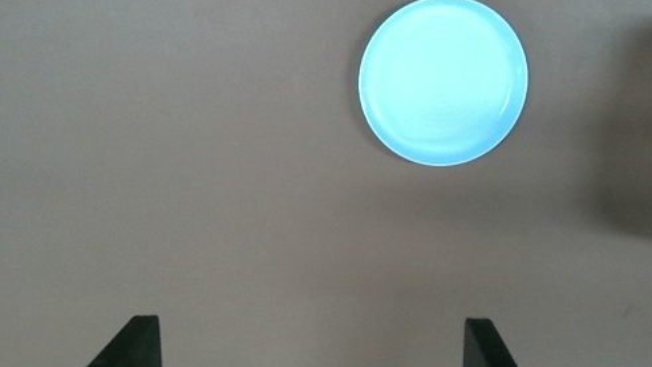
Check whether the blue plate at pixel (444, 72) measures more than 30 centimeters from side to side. Nope.
